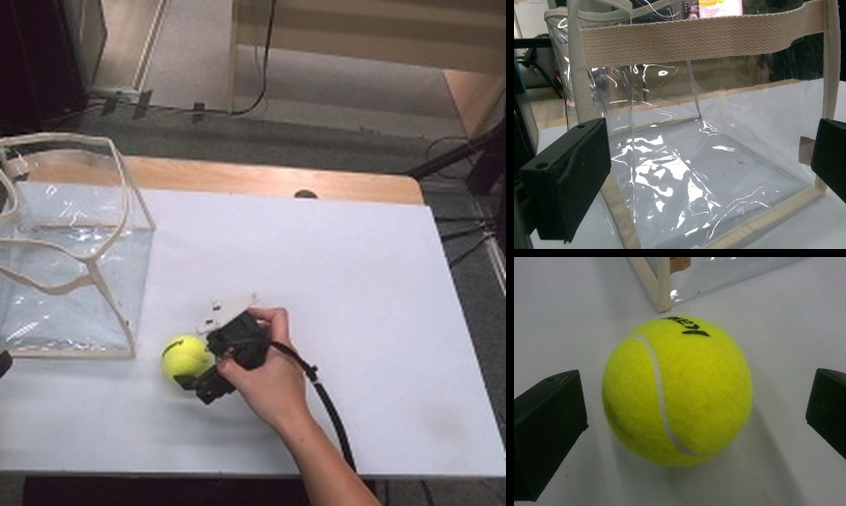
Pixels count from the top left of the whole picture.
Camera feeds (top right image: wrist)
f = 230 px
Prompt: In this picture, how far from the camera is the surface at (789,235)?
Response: 18.7 centimeters

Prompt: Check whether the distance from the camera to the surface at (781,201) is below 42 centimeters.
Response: yes

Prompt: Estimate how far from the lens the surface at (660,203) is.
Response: 23.5 centimeters

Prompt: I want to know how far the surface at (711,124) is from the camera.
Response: 40.8 centimeters

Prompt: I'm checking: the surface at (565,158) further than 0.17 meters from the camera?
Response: no

